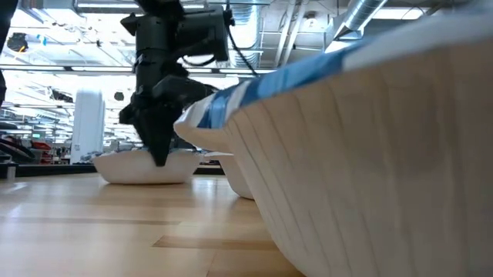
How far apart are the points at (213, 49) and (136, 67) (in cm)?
10.8
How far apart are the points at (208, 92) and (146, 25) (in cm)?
13.8
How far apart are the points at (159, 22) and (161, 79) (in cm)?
12.4
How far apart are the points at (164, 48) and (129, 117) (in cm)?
13.8
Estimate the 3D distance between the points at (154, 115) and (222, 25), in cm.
14.9
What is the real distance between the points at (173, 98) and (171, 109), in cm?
2.8
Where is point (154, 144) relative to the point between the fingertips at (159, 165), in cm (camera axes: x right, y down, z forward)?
-0.1, -3.0, -1.4
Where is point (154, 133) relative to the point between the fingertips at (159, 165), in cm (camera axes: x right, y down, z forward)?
0.0, -4.4, -1.6
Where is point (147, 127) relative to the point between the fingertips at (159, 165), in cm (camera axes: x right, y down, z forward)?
-0.6, -5.2, -2.5
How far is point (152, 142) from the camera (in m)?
0.33
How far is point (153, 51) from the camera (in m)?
0.34
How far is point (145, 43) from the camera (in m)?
0.34
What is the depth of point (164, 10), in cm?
36.8
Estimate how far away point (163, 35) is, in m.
0.34
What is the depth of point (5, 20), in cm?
39.2
